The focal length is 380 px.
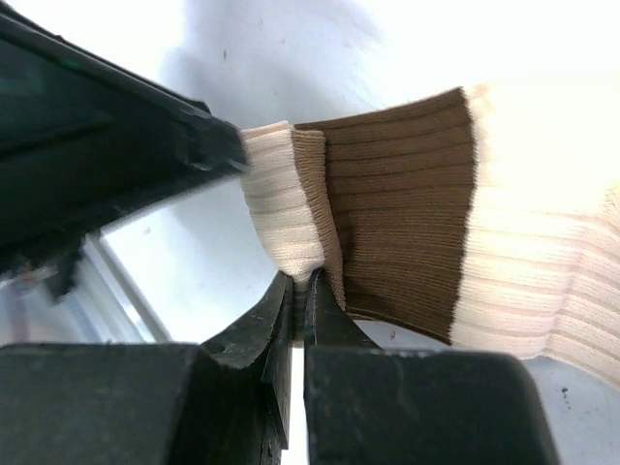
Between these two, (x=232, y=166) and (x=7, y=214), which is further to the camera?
(x=232, y=166)

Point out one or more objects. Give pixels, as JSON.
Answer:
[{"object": "brown band", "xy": [407, 214]}]

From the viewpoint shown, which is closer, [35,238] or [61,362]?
[61,362]

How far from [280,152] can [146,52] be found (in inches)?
5.26

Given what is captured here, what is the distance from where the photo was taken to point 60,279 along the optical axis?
30.0cm

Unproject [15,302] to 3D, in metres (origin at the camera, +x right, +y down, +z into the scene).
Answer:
(-0.315, 0.075, 0.393)

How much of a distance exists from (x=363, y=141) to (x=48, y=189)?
3.70 inches

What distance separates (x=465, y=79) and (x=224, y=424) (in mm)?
113

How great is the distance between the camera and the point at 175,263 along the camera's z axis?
0.221 metres

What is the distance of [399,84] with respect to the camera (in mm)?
127

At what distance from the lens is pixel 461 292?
0.392ft

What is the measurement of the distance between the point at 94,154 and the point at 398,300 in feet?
0.332

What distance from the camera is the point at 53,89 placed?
82mm

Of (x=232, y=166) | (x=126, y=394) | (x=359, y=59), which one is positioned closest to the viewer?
(x=126, y=394)

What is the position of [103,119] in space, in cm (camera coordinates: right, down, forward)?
(-5.0, -2.6, 8.8)

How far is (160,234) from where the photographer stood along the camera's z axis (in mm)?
225

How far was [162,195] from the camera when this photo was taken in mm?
99

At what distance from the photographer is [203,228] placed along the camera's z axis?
0.658 ft
